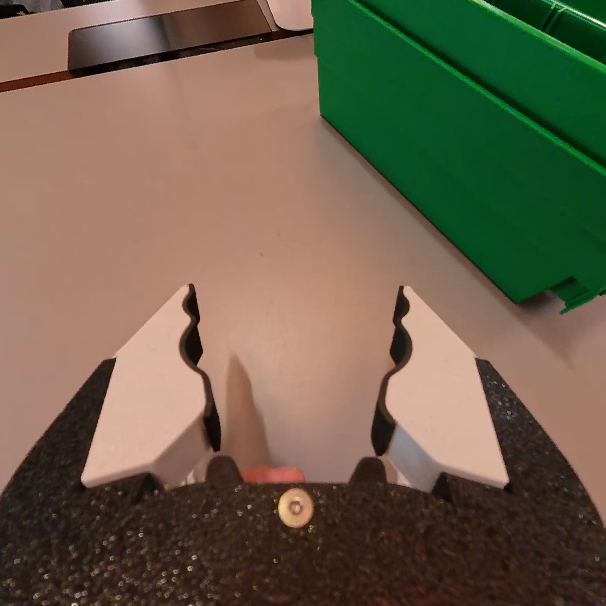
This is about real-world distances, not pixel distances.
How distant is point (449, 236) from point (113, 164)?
0.319m

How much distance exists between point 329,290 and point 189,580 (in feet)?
0.627

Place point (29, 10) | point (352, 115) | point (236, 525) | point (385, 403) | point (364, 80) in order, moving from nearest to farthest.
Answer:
point (236, 525), point (385, 403), point (364, 80), point (352, 115), point (29, 10)

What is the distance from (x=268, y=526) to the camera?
0.151ft

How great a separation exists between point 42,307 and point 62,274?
29mm

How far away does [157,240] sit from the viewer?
242 mm

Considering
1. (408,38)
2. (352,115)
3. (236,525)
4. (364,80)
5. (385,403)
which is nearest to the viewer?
(236,525)

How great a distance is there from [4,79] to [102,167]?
0.219m

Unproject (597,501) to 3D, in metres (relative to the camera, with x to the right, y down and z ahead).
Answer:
(0.167, 0.113, 0.160)

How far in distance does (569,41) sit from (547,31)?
0.052 ft

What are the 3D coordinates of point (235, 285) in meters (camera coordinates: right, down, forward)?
(-0.053, -0.013, 0.223)

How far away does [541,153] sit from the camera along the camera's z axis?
5.74 inches

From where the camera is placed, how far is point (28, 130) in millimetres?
303

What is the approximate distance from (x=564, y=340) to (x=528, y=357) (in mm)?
31

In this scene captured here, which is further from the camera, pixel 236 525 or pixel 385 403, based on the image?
pixel 385 403

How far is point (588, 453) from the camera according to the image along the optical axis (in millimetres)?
171

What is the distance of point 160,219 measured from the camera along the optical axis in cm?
25.1

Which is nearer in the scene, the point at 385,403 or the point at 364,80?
the point at 385,403

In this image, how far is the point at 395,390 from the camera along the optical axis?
0.254 feet

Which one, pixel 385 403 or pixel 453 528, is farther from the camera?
pixel 385 403

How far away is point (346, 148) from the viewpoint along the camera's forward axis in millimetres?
288

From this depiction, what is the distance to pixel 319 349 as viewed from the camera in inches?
7.91

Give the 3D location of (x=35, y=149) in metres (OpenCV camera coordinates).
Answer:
(-0.273, -0.156, 0.291)
